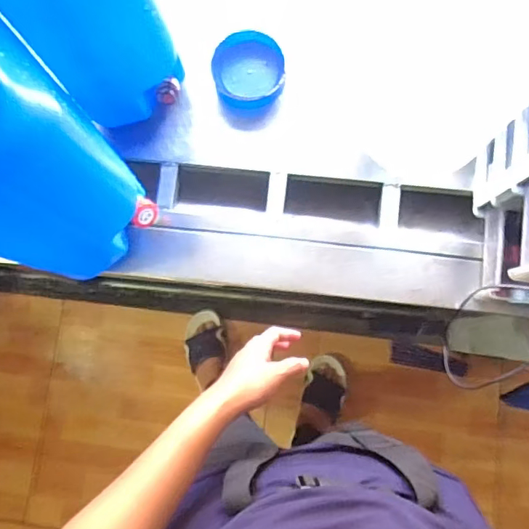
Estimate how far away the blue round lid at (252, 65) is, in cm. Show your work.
Opposite edges: (247, 30), (247, 109)
True size ≈ 12.3 cm
Size in pixels = 109 − 30 = 79 px
Focal length ≈ 490 px
Depth = focal length × true size / size in pixels = 490 × 12.3 / 79 = 76.3 cm
